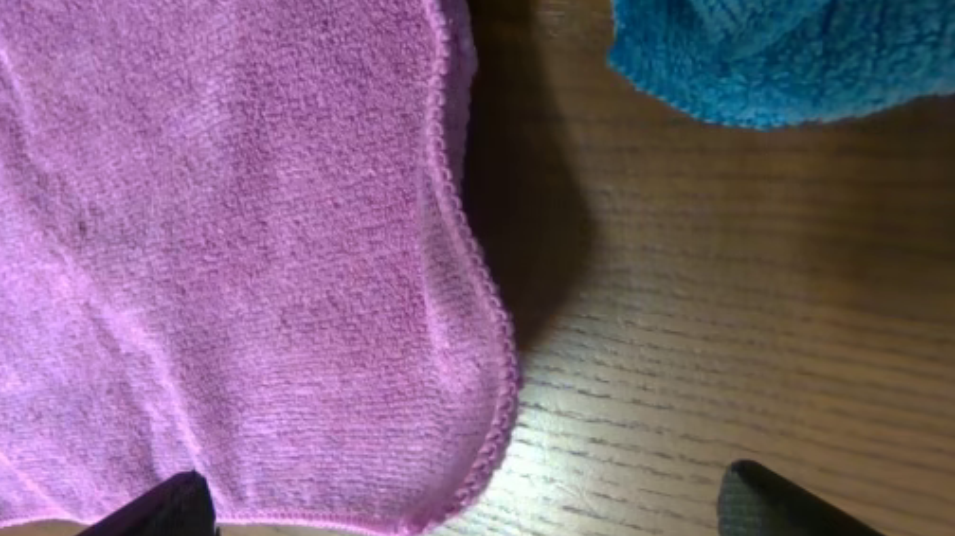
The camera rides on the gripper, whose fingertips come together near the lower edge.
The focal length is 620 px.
How far ahead of the fingertips, in the direction they point, is the blue cloth at [772, 36]? Tell me briefly.
Answer:
About 2.9 cm, forward only.
What planar move lines the claw up with the blue cloth at [772, 36], no forward motion? Answer in a sentence.
Answer:
Adjust 4.9 cm right and 6.7 cm up.
